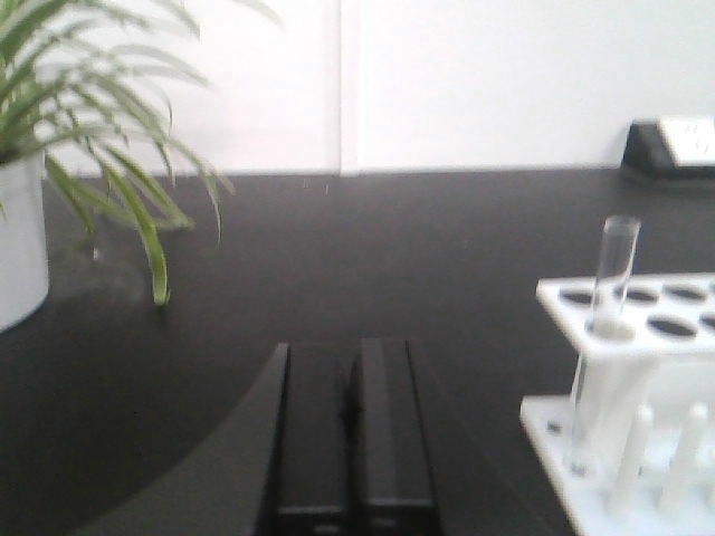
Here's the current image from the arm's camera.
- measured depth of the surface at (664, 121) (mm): 844
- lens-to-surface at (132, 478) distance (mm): 322
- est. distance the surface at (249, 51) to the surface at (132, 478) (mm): 608
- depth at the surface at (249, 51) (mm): 775
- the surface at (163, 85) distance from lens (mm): 786
